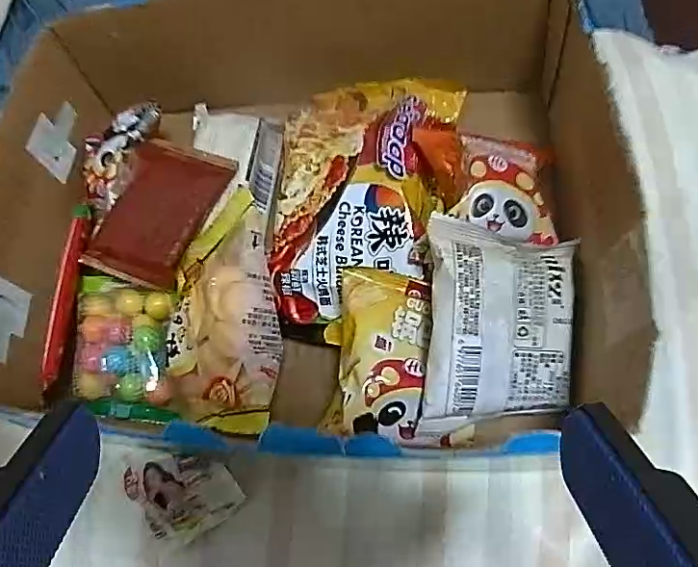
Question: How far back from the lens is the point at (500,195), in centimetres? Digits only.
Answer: 34.0

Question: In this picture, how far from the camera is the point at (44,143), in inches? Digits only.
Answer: 16.2

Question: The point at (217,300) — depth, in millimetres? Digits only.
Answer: 352

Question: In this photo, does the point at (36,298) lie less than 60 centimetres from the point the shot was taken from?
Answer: Yes.

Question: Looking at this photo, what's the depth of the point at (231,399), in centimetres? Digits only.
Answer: 32.3

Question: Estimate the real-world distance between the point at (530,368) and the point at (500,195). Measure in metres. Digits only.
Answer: 0.102

